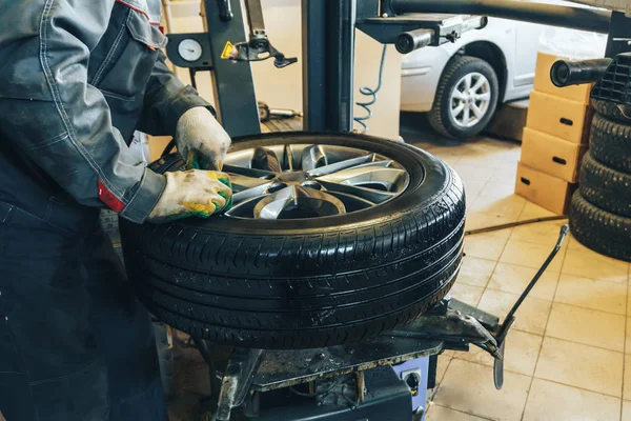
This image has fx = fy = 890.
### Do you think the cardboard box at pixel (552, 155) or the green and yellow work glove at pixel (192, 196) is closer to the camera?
green and yellow work glove

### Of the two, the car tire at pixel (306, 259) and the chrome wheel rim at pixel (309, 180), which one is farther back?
chrome wheel rim

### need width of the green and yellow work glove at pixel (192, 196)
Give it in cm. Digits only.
10.1

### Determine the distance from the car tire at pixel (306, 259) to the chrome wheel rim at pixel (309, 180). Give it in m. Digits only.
0.372

